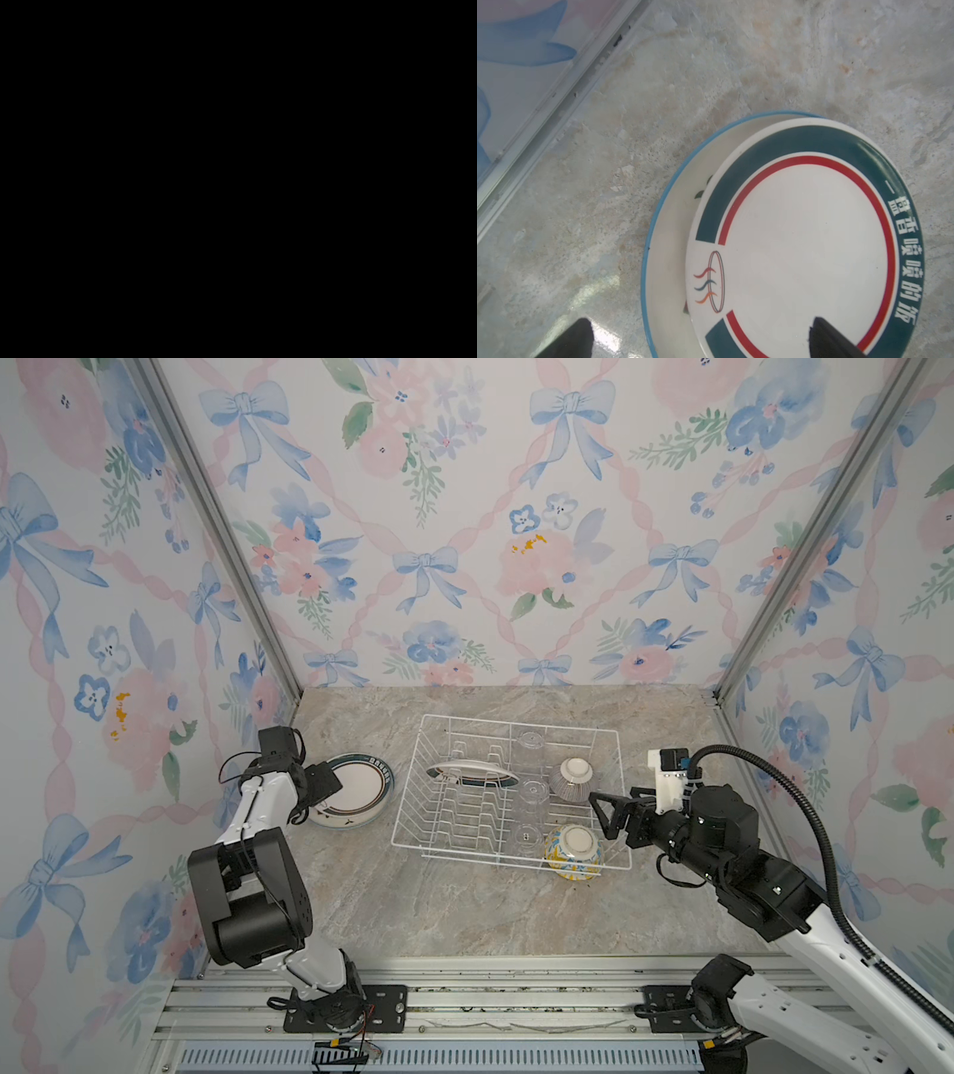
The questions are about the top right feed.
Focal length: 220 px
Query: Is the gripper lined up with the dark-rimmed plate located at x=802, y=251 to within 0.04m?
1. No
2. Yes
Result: 1
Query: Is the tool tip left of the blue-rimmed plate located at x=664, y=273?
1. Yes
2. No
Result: 2
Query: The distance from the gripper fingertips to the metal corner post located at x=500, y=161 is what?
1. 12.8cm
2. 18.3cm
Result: 2
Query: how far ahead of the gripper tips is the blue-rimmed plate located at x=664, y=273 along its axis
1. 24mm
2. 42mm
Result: 2
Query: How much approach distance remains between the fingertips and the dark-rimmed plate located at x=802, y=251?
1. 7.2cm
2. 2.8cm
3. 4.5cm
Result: 1
